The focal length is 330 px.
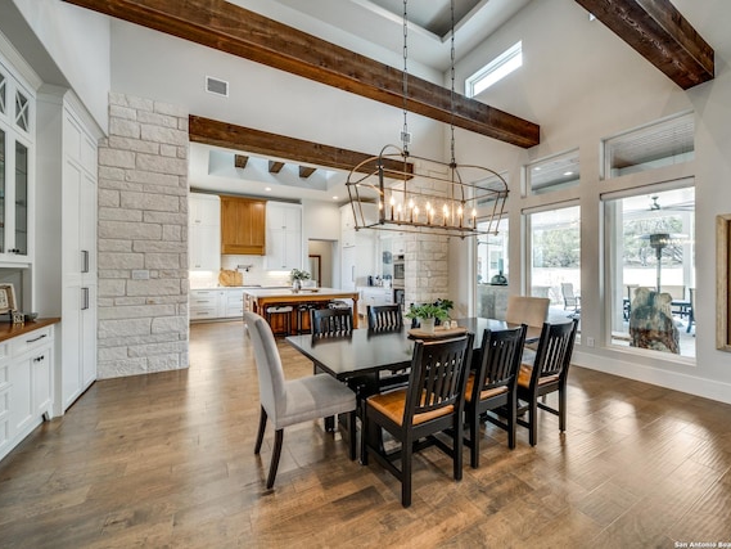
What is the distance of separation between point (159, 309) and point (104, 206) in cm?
130

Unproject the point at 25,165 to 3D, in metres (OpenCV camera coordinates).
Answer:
(-2.73, -0.88, 2.74)

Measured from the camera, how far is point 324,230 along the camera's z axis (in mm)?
9763

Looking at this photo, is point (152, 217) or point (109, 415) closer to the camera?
point (109, 415)

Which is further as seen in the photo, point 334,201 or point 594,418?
point 334,201

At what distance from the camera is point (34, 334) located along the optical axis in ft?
8.29

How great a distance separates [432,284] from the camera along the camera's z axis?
20.1 ft

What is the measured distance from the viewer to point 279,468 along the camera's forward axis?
2140 mm

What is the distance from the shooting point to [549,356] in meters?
2.42

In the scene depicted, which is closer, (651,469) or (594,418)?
(651,469)

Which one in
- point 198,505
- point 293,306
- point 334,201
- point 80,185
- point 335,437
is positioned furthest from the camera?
point 334,201

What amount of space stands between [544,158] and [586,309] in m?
2.16

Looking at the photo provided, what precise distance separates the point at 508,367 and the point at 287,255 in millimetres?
7736

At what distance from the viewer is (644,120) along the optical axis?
3576mm

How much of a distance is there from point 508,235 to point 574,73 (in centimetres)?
225

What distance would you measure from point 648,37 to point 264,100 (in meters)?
4.28

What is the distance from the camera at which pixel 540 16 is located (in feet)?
15.0

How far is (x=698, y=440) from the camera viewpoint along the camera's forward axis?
2379mm

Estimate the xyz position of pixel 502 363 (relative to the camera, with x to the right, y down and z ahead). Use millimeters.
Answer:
(911, 587, 2167)

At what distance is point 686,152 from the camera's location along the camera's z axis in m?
3.35

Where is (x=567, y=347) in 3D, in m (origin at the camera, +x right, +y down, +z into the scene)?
(1.55, 0.56, 2.51)

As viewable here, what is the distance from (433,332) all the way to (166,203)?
357 cm

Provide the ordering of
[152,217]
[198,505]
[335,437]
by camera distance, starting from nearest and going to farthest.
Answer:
[198,505] < [335,437] < [152,217]
